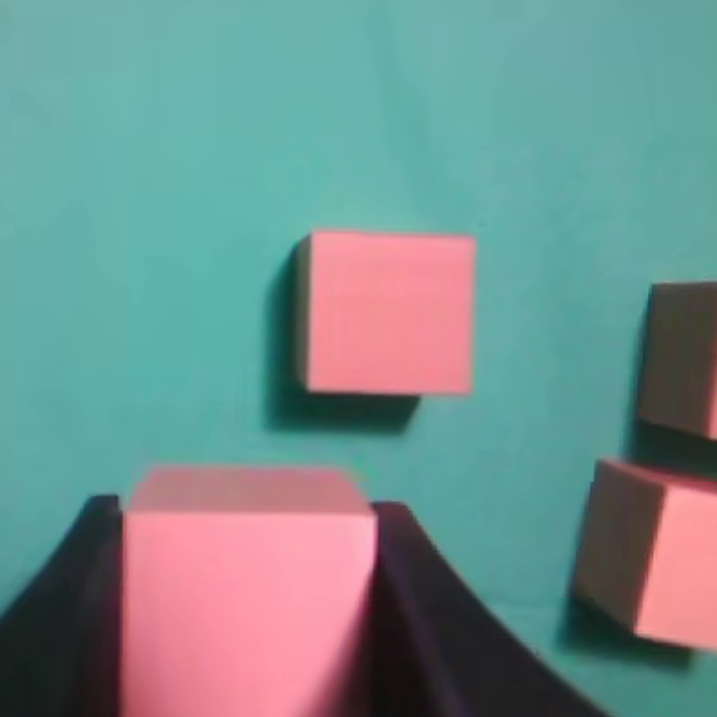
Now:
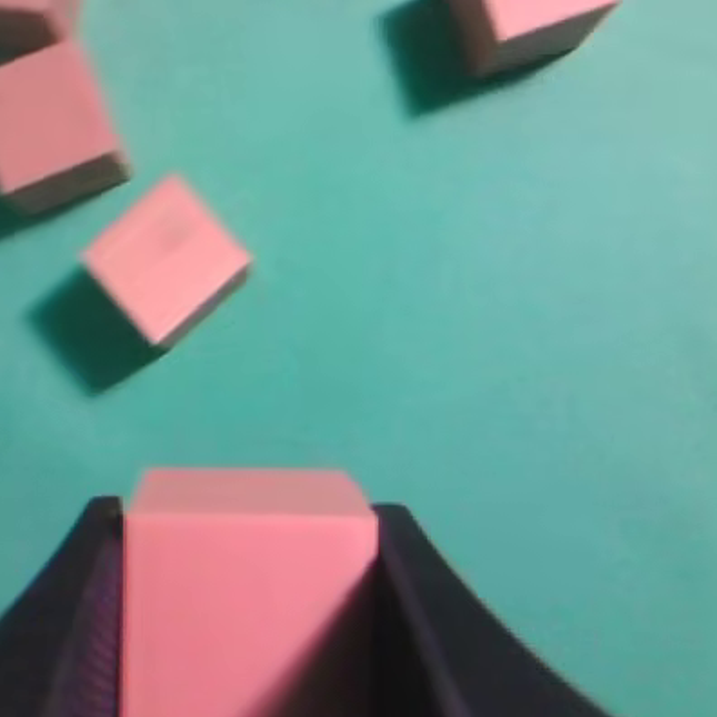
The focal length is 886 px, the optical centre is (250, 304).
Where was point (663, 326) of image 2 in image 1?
out of view
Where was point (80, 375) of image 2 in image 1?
out of view
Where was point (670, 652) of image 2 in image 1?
out of view
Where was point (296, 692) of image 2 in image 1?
moved
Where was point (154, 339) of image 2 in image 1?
out of view
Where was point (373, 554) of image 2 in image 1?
on the gripper
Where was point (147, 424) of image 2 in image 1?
out of view
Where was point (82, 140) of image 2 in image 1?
out of view
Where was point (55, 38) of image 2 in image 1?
out of view
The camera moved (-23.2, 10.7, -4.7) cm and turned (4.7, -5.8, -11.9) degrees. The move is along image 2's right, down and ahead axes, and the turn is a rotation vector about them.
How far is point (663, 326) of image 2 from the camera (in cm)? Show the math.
Same point in image 1: out of view, so can't triangulate
Depth: about 23.8 cm
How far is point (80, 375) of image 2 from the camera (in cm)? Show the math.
Same point in image 1: out of view, so can't triangulate
Depth: about 24.2 cm
